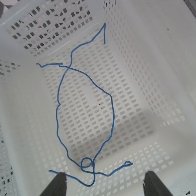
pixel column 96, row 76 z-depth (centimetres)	31
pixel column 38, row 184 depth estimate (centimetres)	21
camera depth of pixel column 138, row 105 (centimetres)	27
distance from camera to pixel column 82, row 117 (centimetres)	29
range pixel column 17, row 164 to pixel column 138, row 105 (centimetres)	24
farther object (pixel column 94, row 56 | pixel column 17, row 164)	pixel column 94, row 56
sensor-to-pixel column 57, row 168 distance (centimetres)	26
